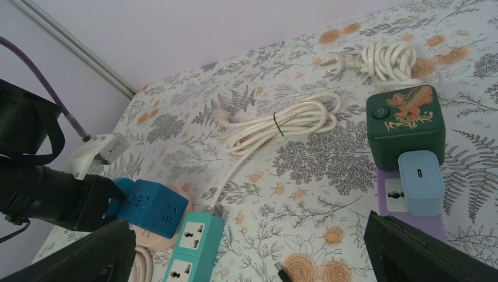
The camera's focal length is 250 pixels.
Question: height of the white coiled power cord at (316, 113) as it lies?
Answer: 4.1cm

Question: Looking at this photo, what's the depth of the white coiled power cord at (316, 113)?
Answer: 34.5cm

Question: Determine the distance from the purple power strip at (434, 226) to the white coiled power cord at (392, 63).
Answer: 20.6cm

